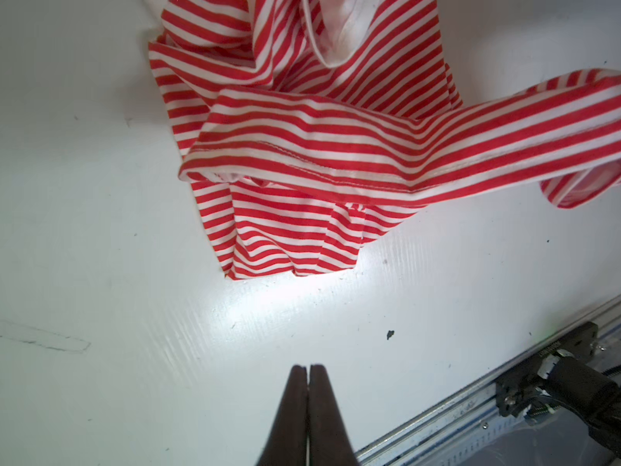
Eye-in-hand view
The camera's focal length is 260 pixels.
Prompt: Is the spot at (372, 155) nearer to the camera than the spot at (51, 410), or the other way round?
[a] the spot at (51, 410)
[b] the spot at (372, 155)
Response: b

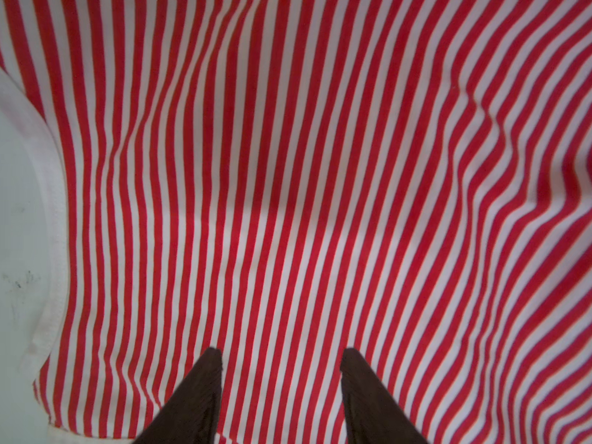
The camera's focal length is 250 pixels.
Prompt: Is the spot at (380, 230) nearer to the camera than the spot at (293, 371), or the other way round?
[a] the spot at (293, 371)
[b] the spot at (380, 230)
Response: b

